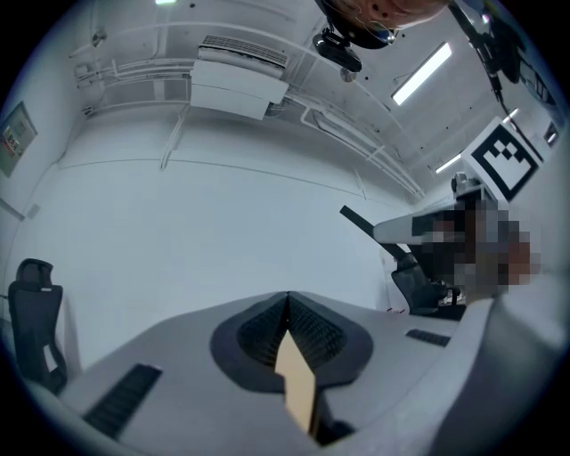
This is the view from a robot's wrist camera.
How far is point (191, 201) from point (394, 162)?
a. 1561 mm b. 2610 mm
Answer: b
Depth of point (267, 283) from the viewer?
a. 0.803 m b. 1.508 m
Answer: a
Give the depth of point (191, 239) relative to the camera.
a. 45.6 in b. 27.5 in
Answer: b
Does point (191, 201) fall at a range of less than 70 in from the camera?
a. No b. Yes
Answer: b
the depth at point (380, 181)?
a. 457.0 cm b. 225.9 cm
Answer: b
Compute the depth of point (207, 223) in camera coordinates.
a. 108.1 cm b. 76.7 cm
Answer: b
